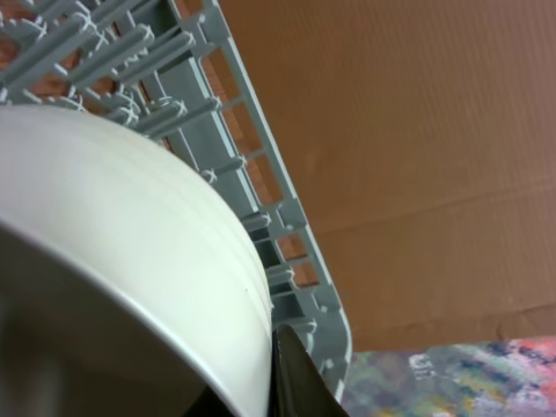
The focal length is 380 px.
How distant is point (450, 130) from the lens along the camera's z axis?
45.0cm

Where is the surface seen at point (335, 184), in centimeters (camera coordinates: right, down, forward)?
(7.7, -3.2, 51.4)

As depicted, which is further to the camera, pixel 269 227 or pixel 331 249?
pixel 331 249

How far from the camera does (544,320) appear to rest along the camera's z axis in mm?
493

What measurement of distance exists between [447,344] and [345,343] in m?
0.255

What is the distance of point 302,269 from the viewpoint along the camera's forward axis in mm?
380

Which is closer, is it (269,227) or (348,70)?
(269,227)

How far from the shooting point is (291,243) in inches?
14.77

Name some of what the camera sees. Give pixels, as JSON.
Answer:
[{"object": "dish rack", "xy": [244, 127]}, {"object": "pale bowl", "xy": [96, 255]}]

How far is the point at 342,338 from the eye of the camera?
0.379 m

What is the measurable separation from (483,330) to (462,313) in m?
0.037

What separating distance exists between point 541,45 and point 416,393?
0.511m

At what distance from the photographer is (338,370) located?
1.160 feet

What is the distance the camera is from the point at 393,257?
52.5 cm

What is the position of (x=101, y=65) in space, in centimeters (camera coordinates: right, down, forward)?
(-12.4, -10.0, 25.7)

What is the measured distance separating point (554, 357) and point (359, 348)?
258 mm

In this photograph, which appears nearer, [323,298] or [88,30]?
[88,30]

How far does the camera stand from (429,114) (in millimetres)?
450
